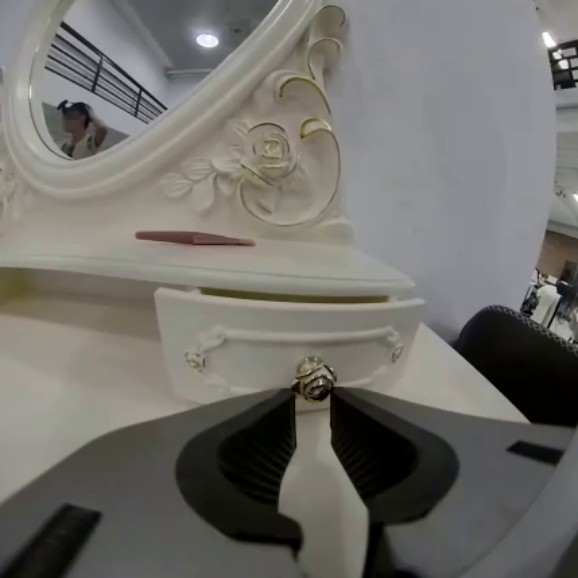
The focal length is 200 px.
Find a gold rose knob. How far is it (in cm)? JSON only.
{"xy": [315, 381], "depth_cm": 10.6}
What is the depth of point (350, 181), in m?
0.266
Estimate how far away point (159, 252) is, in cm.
13.2
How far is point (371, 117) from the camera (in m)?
0.236
